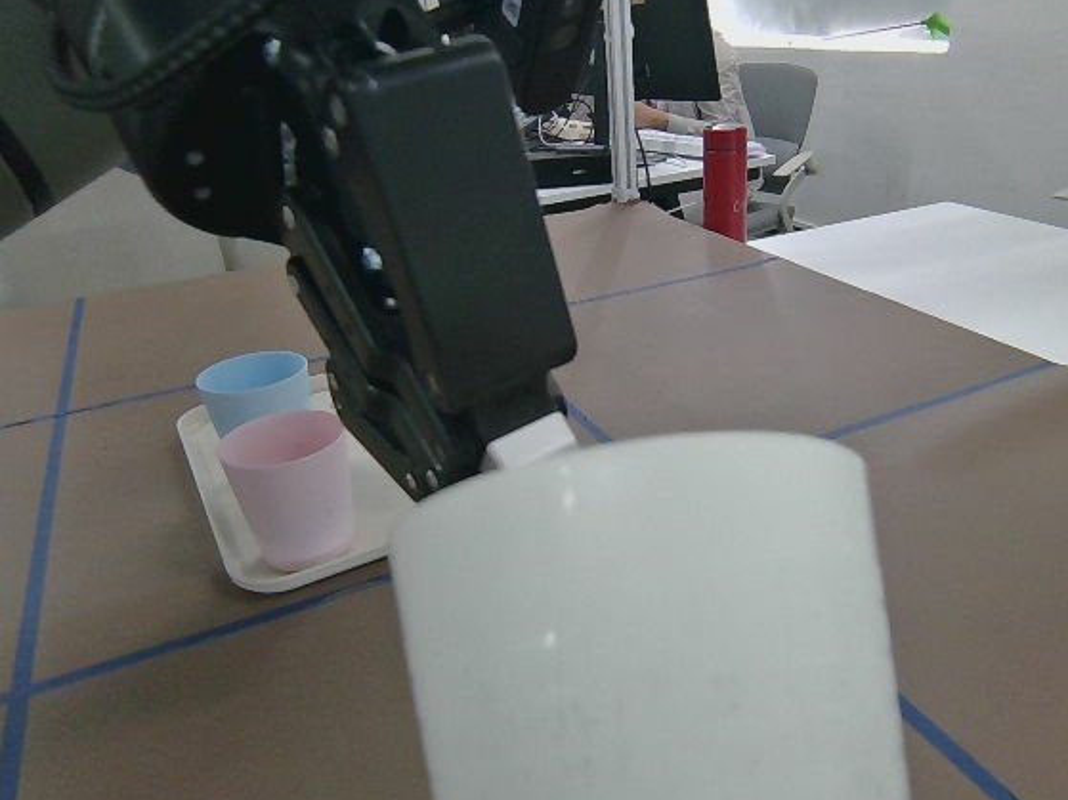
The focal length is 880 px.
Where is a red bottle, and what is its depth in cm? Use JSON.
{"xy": [723, 140], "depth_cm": 127.8}
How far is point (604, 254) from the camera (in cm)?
117.3
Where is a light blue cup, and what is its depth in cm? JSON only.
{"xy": [256, 384], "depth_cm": 67.7}
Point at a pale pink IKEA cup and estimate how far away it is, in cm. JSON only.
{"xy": [264, 451], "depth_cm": 57.6}
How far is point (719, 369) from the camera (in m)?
0.815
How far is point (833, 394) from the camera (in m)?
0.755
